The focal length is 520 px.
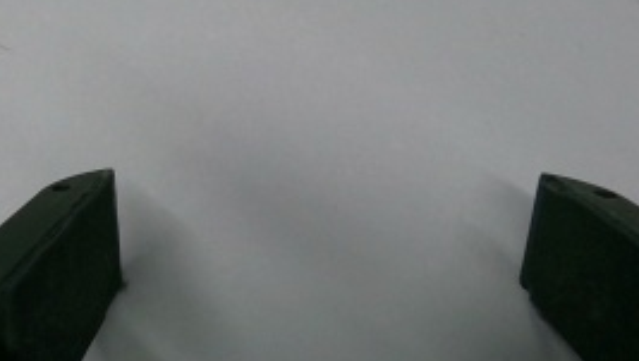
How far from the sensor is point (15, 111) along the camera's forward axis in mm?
114

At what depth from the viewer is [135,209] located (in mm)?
107

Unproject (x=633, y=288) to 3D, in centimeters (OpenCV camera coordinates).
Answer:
(4.0, 1.4, 7.1)

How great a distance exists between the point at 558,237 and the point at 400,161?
4.1 centimetres

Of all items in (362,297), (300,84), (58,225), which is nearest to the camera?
(58,225)

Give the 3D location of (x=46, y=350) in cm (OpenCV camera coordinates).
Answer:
(-3.5, 2.2, 6.4)

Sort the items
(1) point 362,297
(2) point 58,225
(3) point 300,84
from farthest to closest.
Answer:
1. (3) point 300,84
2. (1) point 362,297
3. (2) point 58,225

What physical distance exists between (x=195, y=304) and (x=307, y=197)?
3.2 cm

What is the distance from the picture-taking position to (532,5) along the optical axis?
143 mm

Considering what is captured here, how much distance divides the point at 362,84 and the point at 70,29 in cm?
7.5

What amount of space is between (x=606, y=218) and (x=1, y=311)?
77 mm

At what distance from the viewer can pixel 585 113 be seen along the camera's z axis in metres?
0.129

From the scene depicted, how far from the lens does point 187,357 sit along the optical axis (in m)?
0.096

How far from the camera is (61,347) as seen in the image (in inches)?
2.66

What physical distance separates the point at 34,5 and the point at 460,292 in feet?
0.410

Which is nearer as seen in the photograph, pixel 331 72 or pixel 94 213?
pixel 94 213

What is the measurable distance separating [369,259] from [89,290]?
0.055 metres

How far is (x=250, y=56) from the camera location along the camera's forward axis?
0.417 feet

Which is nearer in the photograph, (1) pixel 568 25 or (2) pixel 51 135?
(2) pixel 51 135

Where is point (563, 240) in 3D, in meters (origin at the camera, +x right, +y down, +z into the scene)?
(0.037, 0.009, 0.083)

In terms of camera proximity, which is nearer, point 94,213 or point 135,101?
point 94,213

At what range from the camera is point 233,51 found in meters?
0.127

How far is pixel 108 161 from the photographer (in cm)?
11.1
